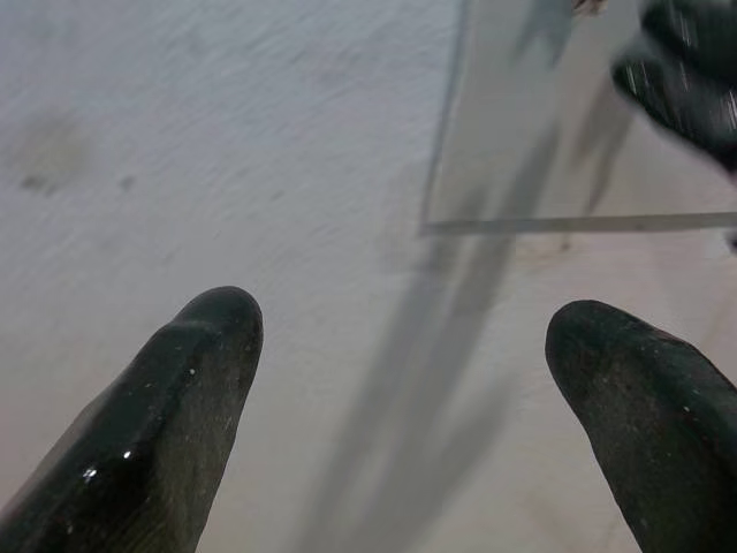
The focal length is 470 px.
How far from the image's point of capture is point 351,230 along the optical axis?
217 mm

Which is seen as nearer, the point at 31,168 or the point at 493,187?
the point at 31,168

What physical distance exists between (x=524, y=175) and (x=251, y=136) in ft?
0.43

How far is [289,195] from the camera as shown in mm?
198

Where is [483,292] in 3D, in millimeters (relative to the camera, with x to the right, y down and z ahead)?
(62, 9, 264)

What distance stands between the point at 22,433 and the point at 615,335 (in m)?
0.24

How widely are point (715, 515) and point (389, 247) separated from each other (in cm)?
17.8

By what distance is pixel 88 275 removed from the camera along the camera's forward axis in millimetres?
185

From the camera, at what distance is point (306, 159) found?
19.3cm

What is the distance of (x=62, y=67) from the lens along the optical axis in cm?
15.0

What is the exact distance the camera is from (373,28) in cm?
17.7

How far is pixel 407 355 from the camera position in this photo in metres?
0.27

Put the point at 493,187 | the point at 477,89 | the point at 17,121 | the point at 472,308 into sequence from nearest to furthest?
the point at 17,121 → the point at 477,89 → the point at 493,187 → the point at 472,308

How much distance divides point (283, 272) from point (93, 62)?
10.5 centimetres

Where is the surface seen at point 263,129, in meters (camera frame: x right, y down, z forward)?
(-0.043, -0.056, 0.181)

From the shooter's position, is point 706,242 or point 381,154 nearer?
point 381,154

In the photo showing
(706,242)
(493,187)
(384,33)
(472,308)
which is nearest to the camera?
(384,33)

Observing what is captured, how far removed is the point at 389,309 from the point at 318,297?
41 mm

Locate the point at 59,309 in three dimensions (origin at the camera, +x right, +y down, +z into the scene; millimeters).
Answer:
(-126, 14, 187)

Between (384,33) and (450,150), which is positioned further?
(450,150)

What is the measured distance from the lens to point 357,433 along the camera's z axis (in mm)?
287

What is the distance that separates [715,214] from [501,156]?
177 millimetres

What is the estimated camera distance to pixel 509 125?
21.5cm
